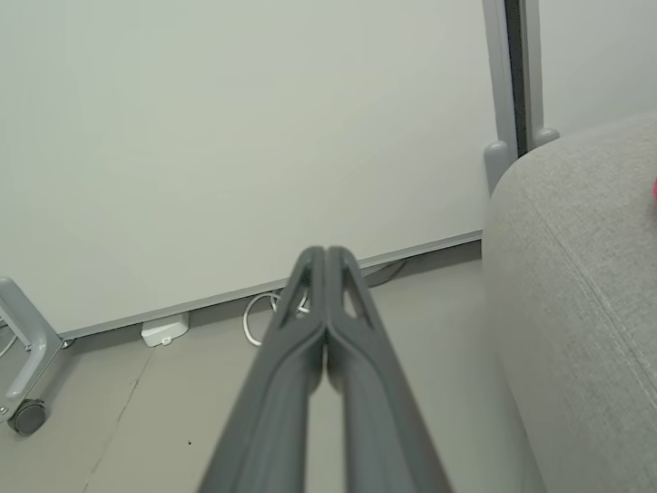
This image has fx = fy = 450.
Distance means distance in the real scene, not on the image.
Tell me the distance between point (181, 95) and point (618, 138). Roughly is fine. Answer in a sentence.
The straight-line distance between point (181, 95) and point (618, 138) is 58 cm.
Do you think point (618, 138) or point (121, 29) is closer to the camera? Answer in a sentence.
Looking at point (618, 138) and point (121, 29), the camera sits closer to point (618, 138).
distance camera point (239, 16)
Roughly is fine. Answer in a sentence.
The camera sees point (239, 16) at a depth of 61 cm.
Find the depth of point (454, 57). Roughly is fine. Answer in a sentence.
In camera coordinates, point (454, 57) has a depth of 65 cm.
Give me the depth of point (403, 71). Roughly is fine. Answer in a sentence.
In camera coordinates, point (403, 71) has a depth of 66 cm.
